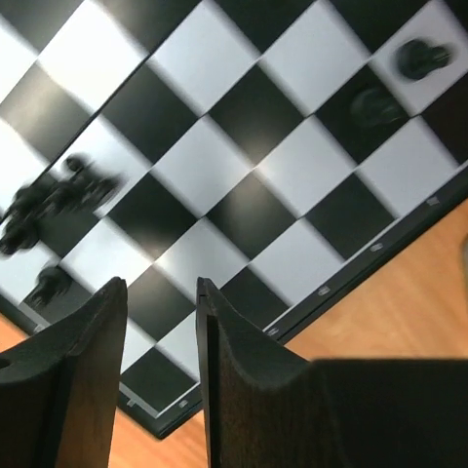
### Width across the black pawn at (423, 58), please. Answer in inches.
0.7 inches

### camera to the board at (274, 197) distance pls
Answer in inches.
7.4 inches

